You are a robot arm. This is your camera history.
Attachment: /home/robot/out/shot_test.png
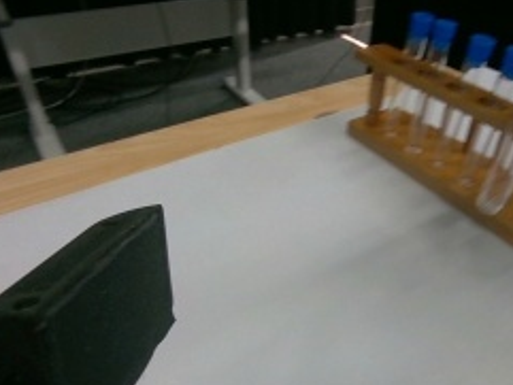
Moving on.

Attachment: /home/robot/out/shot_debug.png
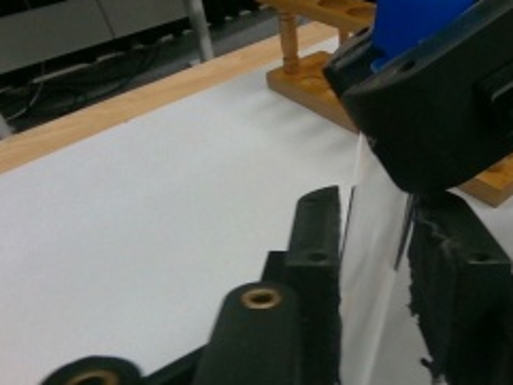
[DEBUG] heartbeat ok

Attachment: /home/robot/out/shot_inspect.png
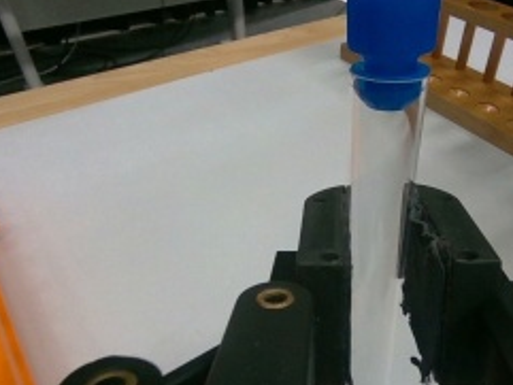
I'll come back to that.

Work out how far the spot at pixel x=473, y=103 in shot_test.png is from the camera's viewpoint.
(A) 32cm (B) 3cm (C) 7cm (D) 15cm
A

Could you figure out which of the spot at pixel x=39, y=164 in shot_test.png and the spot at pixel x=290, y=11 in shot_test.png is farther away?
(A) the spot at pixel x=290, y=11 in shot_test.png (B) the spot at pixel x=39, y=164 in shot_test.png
A

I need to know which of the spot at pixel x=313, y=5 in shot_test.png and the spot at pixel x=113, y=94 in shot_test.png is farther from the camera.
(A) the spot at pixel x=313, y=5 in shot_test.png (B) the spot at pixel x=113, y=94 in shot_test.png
A

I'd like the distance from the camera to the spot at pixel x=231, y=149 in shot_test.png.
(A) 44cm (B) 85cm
A

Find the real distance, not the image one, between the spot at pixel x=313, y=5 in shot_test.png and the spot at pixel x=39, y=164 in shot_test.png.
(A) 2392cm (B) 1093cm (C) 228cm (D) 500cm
C

